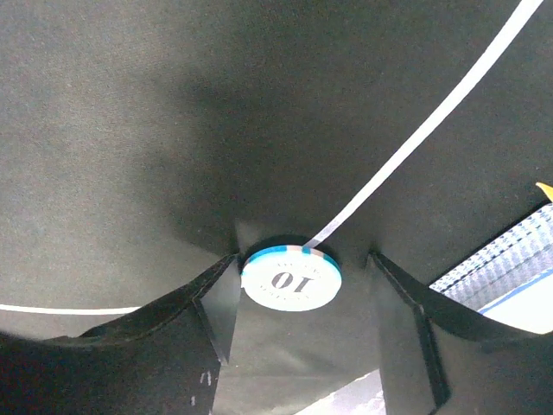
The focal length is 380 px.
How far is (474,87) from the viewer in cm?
9.2

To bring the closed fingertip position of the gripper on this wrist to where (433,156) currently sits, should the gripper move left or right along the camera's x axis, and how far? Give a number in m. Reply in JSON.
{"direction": "right", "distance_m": 0.036}

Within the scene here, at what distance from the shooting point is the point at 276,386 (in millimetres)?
254

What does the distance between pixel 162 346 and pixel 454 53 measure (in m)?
0.091

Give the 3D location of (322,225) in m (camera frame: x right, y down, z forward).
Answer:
(0.017, 0.006, 0.135)

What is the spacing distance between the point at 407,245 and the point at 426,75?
68mm

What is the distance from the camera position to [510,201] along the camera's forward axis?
4.68 inches

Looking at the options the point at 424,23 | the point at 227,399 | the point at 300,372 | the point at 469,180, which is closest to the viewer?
the point at 424,23

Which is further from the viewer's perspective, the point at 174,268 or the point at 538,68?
the point at 174,268

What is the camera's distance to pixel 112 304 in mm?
187

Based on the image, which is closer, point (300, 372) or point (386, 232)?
point (386, 232)

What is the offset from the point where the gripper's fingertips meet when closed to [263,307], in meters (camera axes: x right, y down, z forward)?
(-0.017, 0.027, 0.031)

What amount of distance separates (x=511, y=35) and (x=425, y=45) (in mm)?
20

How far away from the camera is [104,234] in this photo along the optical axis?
0.147 m

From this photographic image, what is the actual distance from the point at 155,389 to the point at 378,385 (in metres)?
0.222

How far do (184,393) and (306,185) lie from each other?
6.9 cm

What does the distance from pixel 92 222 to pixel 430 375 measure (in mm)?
126

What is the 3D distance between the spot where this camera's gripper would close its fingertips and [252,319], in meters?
0.058

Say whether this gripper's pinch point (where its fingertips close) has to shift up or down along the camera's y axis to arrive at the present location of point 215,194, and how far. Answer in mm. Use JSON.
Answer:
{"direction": "up", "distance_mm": 25}

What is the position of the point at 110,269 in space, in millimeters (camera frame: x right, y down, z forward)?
(-70, 26, 165)

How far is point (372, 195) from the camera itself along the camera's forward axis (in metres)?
0.123

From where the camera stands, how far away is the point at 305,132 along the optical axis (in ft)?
0.351

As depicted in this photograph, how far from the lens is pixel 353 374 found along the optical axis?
23.4cm

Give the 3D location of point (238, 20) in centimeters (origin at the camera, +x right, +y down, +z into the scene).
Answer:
(-0.9, -4.3, 8.6)

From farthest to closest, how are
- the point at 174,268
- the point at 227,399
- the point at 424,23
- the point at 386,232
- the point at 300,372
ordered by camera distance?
the point at 227,399 → the point at 300,372 → the point at 174,268 → the point at 386,232 → the point at 424,23

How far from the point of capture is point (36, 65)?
0.099 m

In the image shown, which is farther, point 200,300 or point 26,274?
point 26,274
